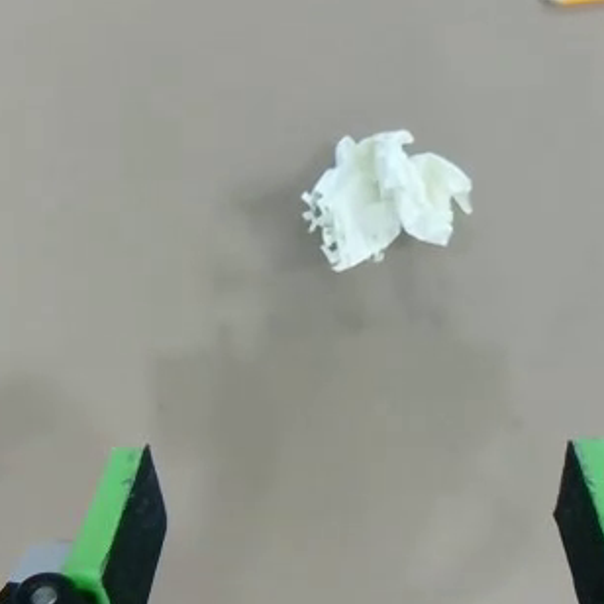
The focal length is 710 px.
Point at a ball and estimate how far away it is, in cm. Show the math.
Pixel: (385, 197)
Edge pixels: (305, 214), (465, 173)
Size in pixels = sqrt((465 - 305)^2 + (214 - 173)^2) = 165 px
Actual size: about 7.2 cm
Depth = focal length * actual size / size in pixels = 710 * 7.2 / 165 = 31.0 cm
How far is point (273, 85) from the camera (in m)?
0.32
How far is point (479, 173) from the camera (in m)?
0.33
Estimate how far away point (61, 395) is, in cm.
30.5
